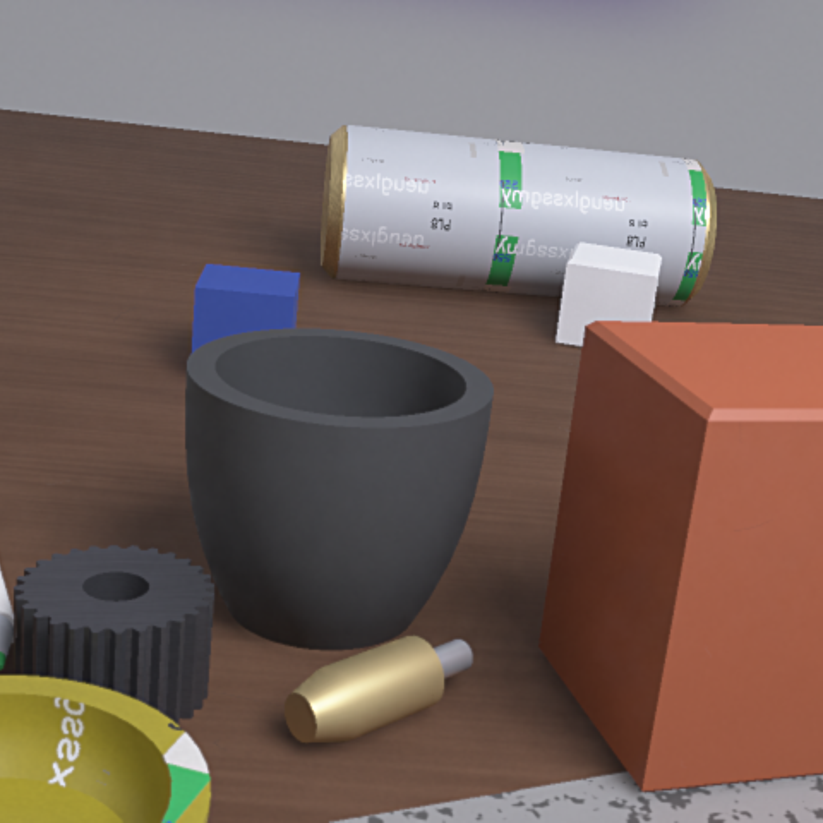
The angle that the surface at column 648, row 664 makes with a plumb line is 0°.
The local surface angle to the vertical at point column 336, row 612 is 20°.
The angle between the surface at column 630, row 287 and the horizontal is 90°.
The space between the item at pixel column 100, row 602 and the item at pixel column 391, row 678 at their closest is 15 mm.
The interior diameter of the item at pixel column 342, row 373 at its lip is 45 mm.
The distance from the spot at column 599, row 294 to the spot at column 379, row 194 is 83 mm.
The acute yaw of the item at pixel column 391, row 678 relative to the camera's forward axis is 45°.
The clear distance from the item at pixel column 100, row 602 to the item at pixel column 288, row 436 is 8 mm.
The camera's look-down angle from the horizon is 19°.
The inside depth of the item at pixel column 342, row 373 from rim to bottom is 44 mm.
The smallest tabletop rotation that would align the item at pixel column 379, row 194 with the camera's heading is 83°.
